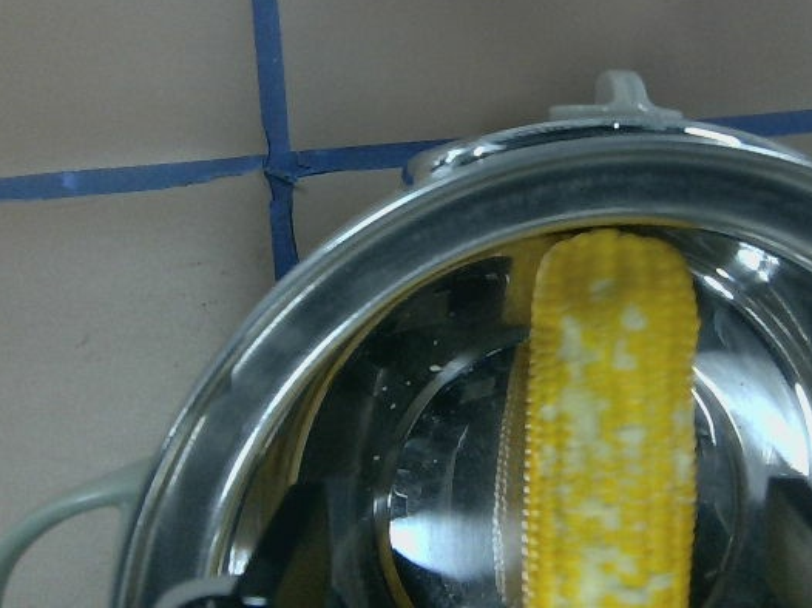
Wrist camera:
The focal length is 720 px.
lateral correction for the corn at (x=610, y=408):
Right.
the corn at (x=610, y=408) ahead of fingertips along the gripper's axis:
5 cm.
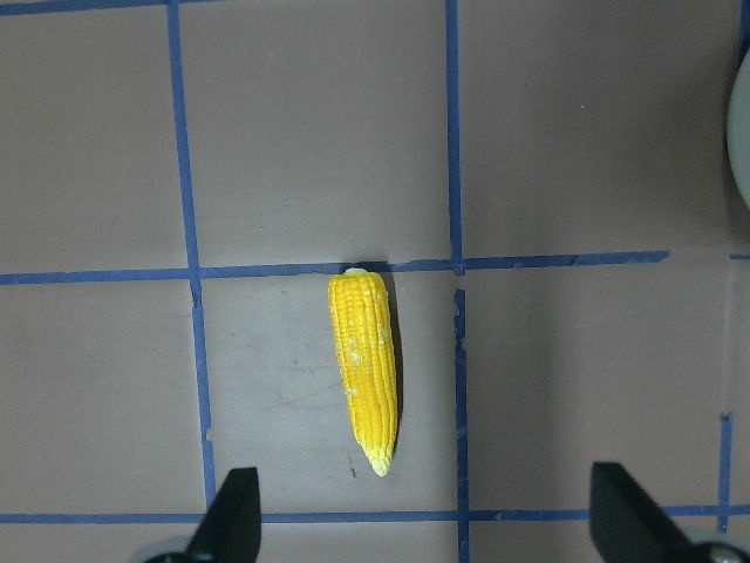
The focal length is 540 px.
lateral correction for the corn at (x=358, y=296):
Left.
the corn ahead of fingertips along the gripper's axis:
29 cm.
